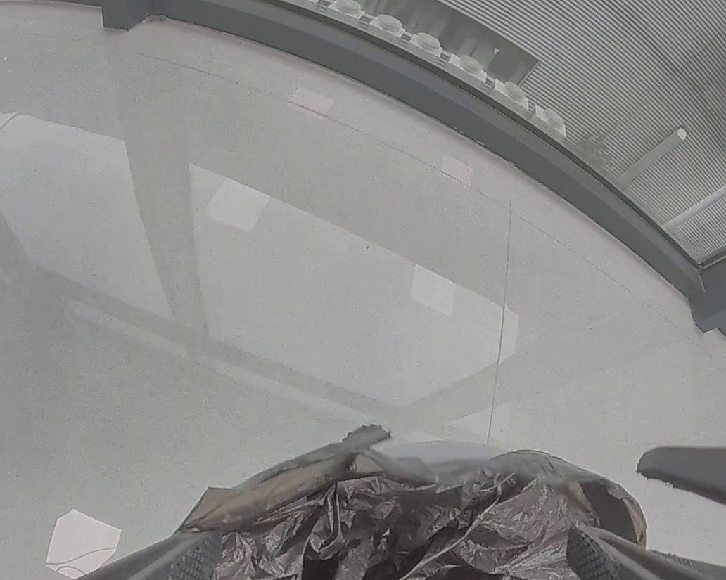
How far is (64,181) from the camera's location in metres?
0.379

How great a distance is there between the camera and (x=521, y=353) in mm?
470

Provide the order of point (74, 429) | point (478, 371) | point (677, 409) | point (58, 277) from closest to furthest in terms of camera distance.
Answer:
1. point (74, 429)
2. point (58, 277)
3. point (478, 371)
4. point (677, 409)

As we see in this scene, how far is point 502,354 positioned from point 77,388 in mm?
488

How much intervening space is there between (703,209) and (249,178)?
0.958 meters

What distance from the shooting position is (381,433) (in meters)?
0.360

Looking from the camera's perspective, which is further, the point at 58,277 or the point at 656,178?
the point at 656,178

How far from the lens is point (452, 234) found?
529 mm

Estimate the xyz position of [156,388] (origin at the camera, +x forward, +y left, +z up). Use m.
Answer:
(0.313, 0.197, -0.087)

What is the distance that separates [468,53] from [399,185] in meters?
0.330

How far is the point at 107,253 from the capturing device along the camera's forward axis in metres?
0.359

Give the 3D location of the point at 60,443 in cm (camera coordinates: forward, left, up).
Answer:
(25.9, 28.0, -12.7)

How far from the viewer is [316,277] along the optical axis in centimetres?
42.3

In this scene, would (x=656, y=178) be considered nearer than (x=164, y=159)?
No

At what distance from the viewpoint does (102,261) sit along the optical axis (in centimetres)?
35.3

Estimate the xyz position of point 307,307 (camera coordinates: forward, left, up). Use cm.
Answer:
(40.2, 6.1, -1.9)

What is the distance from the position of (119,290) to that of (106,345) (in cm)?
6.0

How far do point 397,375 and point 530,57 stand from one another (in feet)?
2.039

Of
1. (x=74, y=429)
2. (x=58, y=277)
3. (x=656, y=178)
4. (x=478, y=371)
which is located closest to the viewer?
(x=74, y=429)

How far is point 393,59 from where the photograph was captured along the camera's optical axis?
0.625m

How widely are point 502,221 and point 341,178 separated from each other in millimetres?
271

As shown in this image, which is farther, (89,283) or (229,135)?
(229,135)

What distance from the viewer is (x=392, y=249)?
47.8cm
